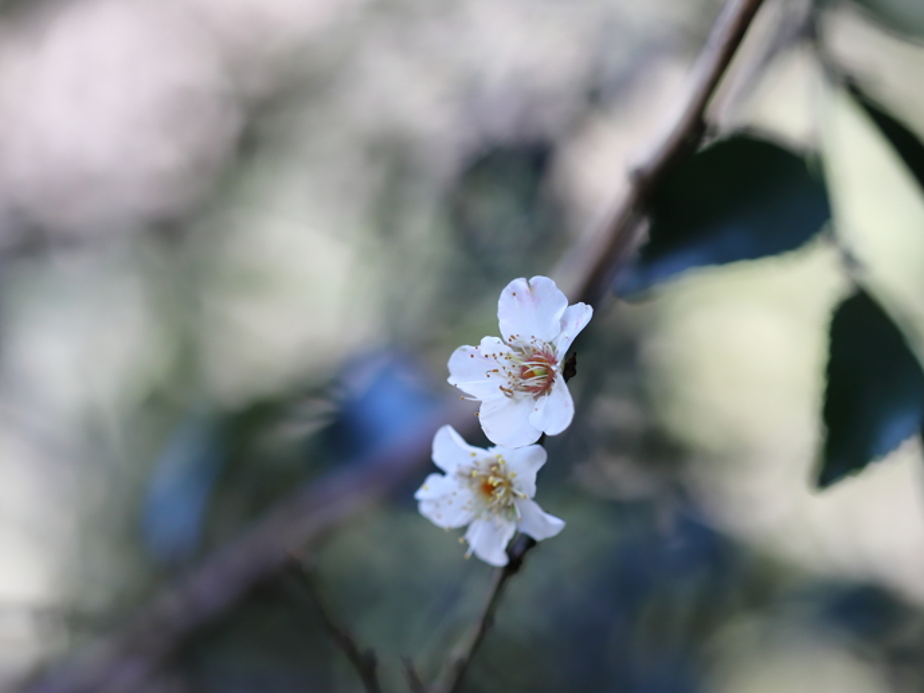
Input: What's the camera's distance to the white flower near column 523, row 364 in cm? Round it.
Output: Approximately 19cm
Input: Distance of the white flower near column 523, row 364 relative to pixel column 794, row 231 in cm? Round it.
Output: Approximately 5cm
Input: From the camera, how far is pixel column 852, row 380 in cm? Round it.
Output: Approximately 18cm
Input: What's the depth to pixel column 715, row 234 in cm? Round it.
Output: Approximately 19cm
Input: Pixel column 794, row 231: less than 40cm from camera? Yes or no?
Output: Yes
Input: How far is pixel column 852, row 380 located from pixel column 715, row 234 in cm? Round it.
Output: Approximately 3cm
Input: How far is pixel column 832, row 439 from me, looking through this camera in cm? Round it.
Output: Approximately 18cm
